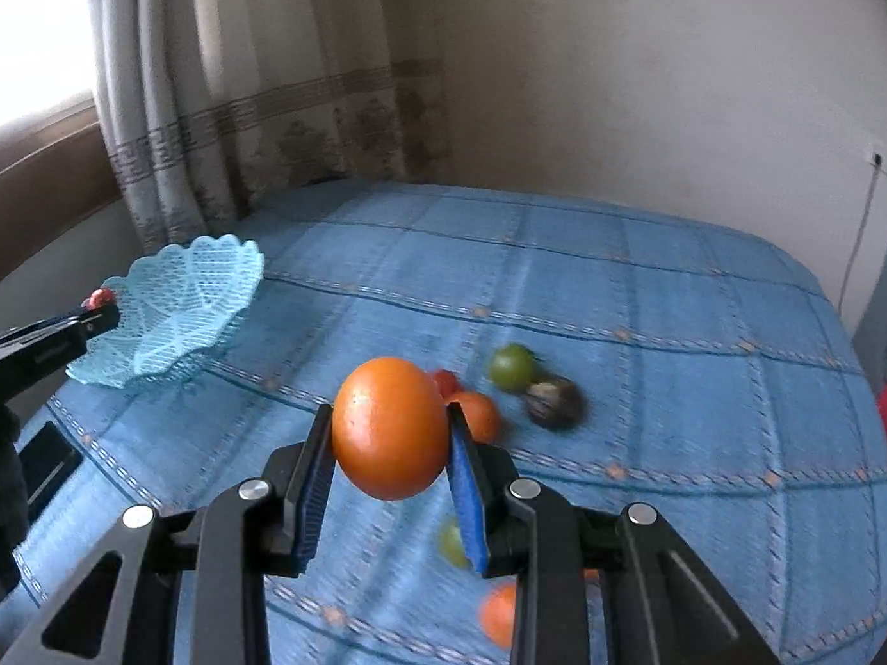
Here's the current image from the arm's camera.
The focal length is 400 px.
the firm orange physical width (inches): 1.3
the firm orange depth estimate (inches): 3.9
